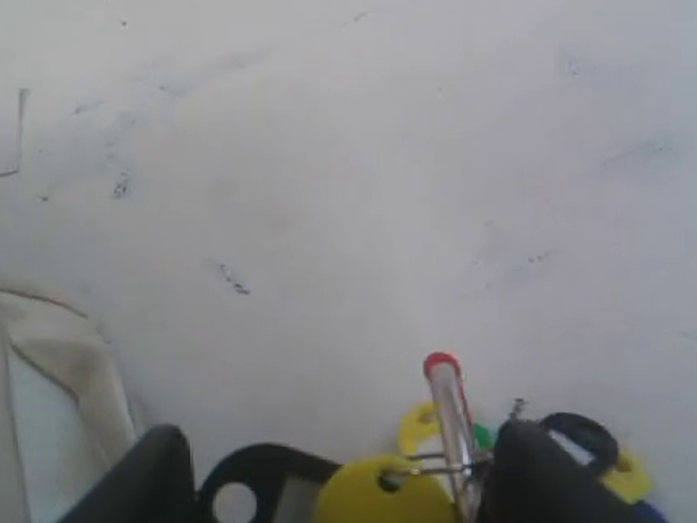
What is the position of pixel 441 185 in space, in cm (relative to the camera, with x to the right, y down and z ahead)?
(3.3, -2.7, 29.1)

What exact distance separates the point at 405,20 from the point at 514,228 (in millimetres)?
118

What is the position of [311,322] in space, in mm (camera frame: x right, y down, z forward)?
(-13, 20, 267)

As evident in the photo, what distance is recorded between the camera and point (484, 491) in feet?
0.393

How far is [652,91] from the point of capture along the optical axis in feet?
0.989

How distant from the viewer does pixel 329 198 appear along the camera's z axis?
0.295m

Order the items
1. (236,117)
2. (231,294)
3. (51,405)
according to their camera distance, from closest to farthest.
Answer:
1. (51,405)
2. (231,294)
3. (236,117)

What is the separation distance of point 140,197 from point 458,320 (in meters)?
0.134

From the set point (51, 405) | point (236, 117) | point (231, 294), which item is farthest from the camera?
point (236, 117)

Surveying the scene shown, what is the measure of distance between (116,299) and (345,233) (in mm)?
85

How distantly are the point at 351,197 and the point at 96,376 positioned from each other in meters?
0.113

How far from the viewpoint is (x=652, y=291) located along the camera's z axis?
25.6cm

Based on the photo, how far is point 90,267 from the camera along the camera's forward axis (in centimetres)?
29.3

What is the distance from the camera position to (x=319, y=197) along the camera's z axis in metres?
0.296

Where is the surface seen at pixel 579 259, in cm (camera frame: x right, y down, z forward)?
(7.6, -0.1, 26.6)

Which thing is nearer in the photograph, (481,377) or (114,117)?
(481,377)

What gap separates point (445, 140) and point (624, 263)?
0.081m

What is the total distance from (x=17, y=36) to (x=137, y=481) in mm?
333

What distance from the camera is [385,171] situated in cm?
29.9

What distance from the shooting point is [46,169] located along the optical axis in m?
0.324

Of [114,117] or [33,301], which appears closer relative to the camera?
[33,301]

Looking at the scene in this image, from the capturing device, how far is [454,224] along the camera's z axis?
0.921ft

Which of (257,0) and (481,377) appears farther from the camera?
(257,0)
